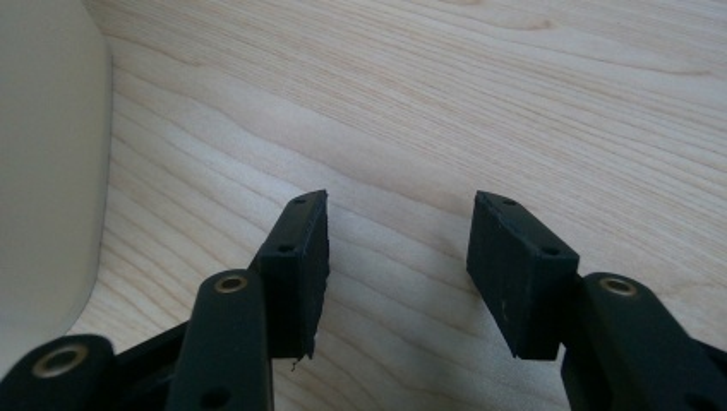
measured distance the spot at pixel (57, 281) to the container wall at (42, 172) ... 29 millimeters
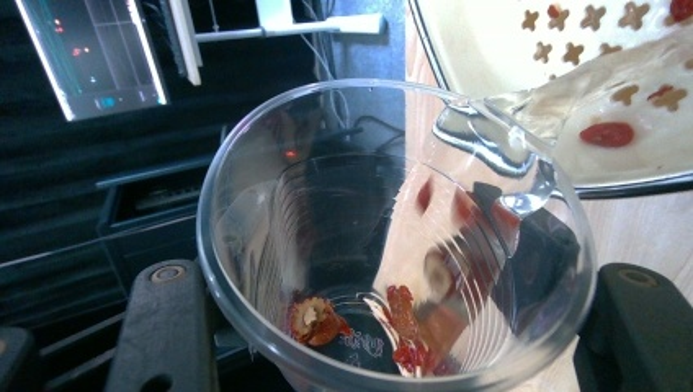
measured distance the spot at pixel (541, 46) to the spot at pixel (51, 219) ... 2153 millimeters
